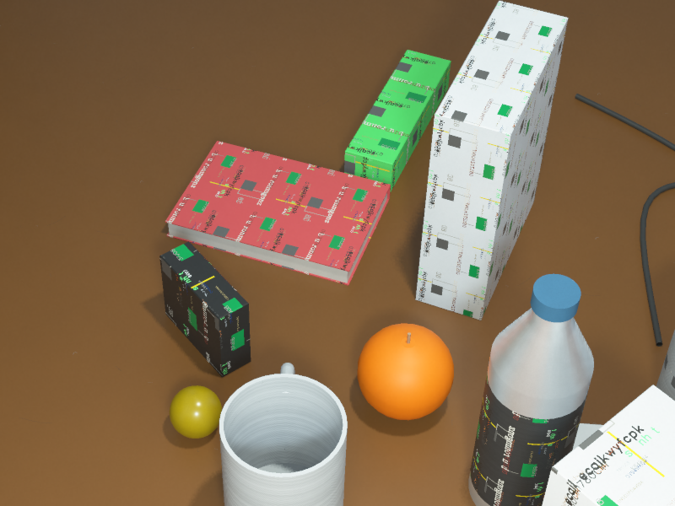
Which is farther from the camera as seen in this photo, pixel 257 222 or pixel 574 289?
pixel 257 222

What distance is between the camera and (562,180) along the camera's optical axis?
1.199m

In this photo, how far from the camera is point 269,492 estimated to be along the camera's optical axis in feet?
2.770

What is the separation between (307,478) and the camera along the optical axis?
83.7 cm

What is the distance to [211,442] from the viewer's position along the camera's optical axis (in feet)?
3.210

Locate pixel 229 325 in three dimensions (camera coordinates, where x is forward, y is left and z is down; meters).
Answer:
(0.986, 0.083, 0.057)

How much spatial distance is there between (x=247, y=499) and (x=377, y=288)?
0.943 feet

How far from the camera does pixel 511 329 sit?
83.6 cm

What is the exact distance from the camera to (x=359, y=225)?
1.123 meters

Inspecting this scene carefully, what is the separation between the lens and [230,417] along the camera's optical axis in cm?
88.2

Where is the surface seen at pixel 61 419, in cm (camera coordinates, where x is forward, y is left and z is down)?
(99.0, 21.5, 13.0)

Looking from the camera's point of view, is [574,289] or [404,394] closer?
[574,289]

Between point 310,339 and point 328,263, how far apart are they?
0.074 m

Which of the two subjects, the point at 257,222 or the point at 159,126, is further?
the point at 159,126

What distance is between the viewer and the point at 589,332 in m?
1.067

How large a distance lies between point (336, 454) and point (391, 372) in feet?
0.407

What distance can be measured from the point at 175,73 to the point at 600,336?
0.516 metres

